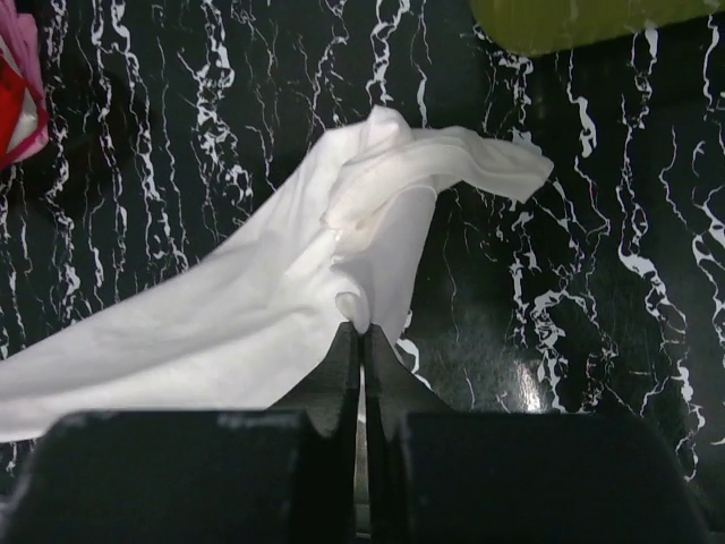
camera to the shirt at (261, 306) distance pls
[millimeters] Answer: around 391 millimeters
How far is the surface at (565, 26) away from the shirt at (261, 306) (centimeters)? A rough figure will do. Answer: around 33 centimeters
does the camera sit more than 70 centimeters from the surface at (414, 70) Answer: no
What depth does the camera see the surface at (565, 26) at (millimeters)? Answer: around 335 millimeters
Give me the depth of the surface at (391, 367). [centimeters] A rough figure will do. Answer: around 10 centimeters
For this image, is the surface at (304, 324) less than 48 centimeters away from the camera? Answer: yes
